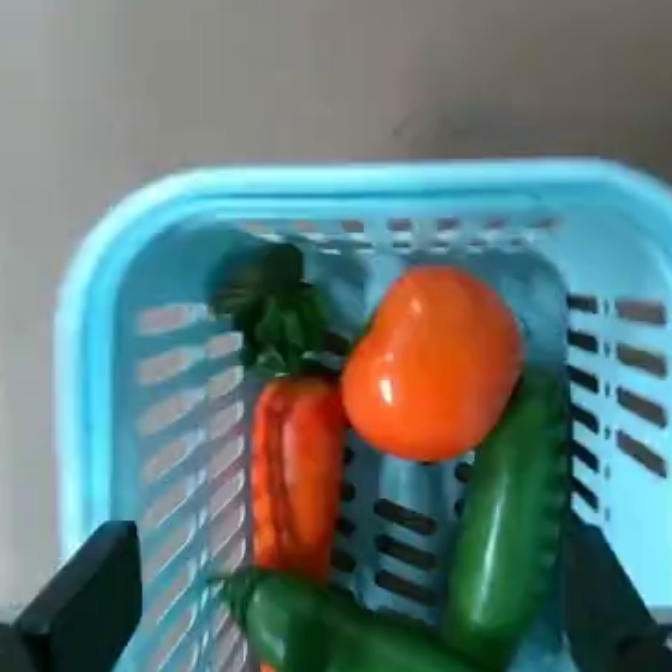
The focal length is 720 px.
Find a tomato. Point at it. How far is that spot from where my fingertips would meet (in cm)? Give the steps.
Where the fingertips would meet: pixel (356, 530), depth ≈ 15.6 cm
Tomato: pixel (432, 364), depth ≈ 27.9 cm
Ahead = object depth - fingertip depth = 27.9 - 15.6 = 12.3 cm
Right of the fingertips ≈ 2.3 cm
Down from the fingertips ≈ -2.2 cm
Distance = sqrt(ahead^2 + right^2 + down^2) = sqrt(12.3^2 + 2.3^2 + (-2.2)^2) = 12.7 cm
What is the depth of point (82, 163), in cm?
35.9
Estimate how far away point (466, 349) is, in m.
0.283
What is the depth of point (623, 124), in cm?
35.7
